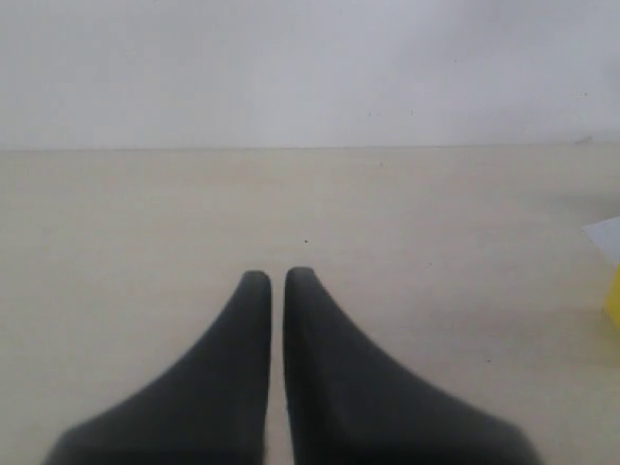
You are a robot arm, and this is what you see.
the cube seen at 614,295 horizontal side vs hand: right
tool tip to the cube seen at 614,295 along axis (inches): 10
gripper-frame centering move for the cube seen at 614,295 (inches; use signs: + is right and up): [10, -6]
